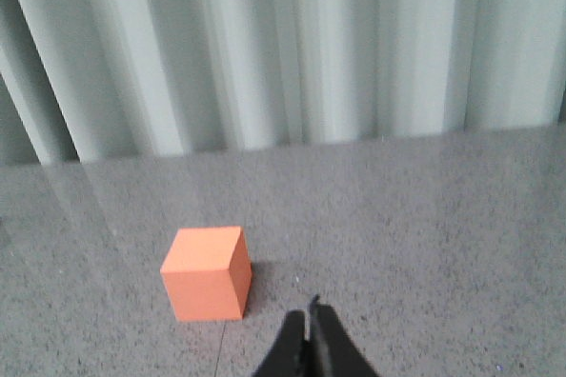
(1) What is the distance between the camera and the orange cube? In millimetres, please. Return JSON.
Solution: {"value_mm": 399}
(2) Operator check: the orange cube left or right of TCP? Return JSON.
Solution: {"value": "left"}
